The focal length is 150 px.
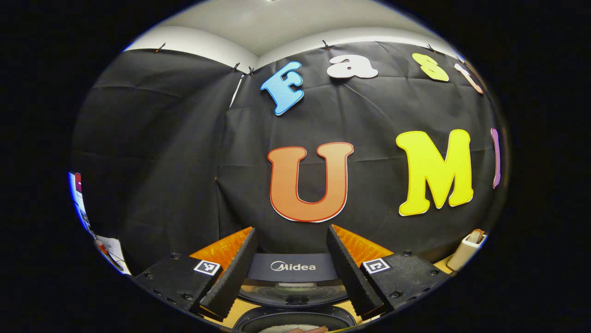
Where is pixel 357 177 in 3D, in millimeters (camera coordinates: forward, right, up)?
(404, 186, -32)

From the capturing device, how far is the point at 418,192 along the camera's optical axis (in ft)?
1.007

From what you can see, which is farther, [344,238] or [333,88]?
[333,88]

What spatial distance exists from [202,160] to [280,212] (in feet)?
1.436

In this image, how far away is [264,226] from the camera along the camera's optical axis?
47.3 cm

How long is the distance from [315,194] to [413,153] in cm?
33.9

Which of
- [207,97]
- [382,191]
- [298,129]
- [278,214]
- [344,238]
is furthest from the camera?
[207,97]

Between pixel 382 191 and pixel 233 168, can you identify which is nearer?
pixel 382 191

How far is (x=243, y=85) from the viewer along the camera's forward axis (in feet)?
2.400

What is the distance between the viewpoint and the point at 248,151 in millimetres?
586

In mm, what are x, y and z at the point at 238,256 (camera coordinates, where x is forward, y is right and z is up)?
(83, -42, -74)

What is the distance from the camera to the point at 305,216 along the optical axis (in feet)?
1.415

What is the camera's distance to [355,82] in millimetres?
442

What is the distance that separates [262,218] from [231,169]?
0.264 meters

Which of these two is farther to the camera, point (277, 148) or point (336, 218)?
point (277, 148)

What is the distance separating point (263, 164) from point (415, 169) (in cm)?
52.1

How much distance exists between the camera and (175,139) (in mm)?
482

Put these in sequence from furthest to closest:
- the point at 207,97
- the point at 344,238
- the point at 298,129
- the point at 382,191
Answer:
1. the point at 207,97
2. the point at 298,129
3. the point at 382,191
4. the point at 344,238

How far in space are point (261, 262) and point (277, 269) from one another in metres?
0.018

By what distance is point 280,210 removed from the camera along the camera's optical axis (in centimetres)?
46.4

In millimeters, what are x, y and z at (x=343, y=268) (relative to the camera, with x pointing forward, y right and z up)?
(77, 35, -81)

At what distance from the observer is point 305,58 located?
582mm

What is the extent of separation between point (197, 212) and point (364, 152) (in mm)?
693
